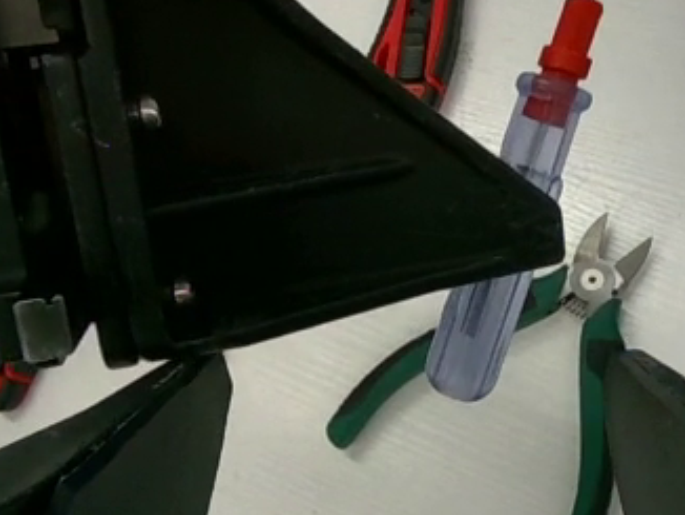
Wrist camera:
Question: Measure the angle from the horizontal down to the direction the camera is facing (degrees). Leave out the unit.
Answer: 65

